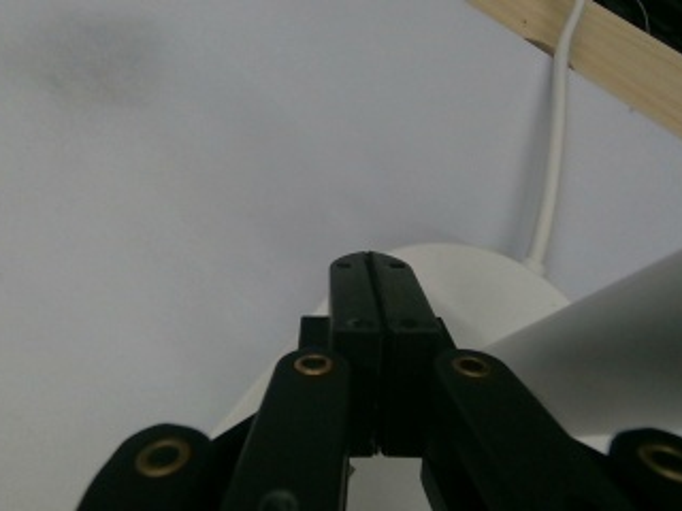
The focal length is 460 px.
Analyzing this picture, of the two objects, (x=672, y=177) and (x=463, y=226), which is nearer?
(x=463, y=226)

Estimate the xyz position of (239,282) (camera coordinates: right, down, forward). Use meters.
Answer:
(-0.038, 0.010, 0.171)

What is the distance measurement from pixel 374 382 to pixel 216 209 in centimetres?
12.2

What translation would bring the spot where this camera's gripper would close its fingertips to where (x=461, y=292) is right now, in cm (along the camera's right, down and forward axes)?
(3.6, 0.6, 4.0)

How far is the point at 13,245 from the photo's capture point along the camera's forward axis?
0.162 m

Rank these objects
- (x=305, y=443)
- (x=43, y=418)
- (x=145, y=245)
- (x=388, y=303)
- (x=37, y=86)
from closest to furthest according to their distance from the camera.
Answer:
(x=305, y=443), (x=388, y=303), (x=43, y=418), (x=145, y=245), (x=37, y=86)

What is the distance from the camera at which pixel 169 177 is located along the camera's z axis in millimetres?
184

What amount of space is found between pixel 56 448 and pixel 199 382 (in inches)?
1.84

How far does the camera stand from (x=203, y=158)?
190mm

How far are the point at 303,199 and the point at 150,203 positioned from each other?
0.199ft

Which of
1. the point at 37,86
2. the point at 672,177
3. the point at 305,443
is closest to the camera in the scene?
the point at 305,443

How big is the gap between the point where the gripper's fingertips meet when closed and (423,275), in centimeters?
4.7

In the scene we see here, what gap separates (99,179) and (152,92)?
0.049 meters

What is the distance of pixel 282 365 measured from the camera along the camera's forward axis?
0.073 m

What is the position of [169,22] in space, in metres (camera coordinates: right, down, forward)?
(-0.083, -0.113, 0.218)

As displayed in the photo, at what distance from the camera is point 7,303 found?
15.4cm

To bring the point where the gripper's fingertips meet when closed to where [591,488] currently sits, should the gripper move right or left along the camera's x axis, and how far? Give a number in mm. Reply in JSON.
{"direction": "right", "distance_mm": 24}

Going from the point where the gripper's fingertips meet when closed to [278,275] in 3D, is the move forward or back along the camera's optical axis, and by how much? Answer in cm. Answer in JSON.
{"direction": "forward", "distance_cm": 6.2}

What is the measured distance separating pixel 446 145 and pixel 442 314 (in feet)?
0.334

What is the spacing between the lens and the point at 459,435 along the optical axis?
2.51 inches

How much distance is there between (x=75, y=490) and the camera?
13.6 cm

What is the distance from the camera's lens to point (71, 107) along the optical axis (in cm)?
19.0

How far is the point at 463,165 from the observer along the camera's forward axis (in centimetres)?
21.1

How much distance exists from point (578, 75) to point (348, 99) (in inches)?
4.97

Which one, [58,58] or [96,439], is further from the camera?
[58,58]

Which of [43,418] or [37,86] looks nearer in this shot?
[43,418]

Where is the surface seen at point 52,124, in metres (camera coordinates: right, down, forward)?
(-0.120, -0.054, 0.185)
